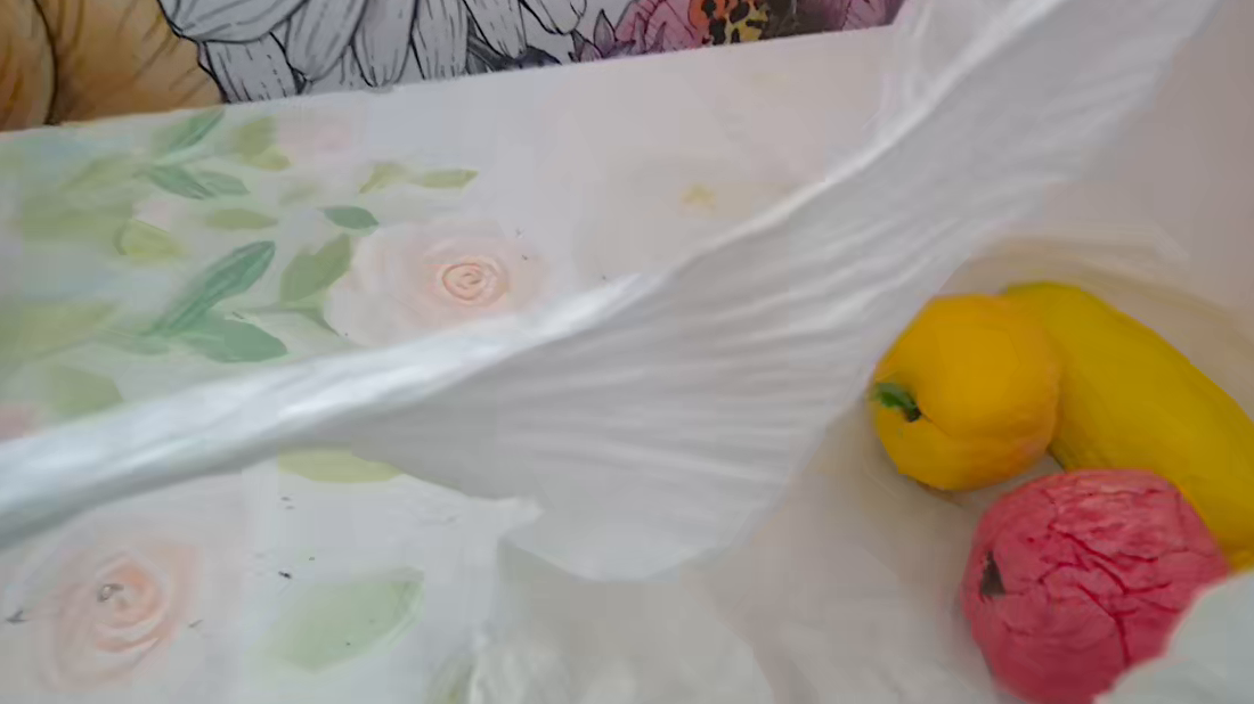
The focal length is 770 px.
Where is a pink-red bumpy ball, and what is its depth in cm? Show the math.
Pixel: (1093, 557)
Edges: (986, 659), (1177, 489)
Apparent size = √((1177 − 986)² + (659 − 489)²) = 256 px
True size ≈ 7.0 cm
Distance = focal length × true size / apparent size = 770 × 7.0 / 256 = 21.1 cm
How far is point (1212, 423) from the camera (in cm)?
25.4
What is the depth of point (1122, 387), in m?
0.266
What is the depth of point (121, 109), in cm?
46.4
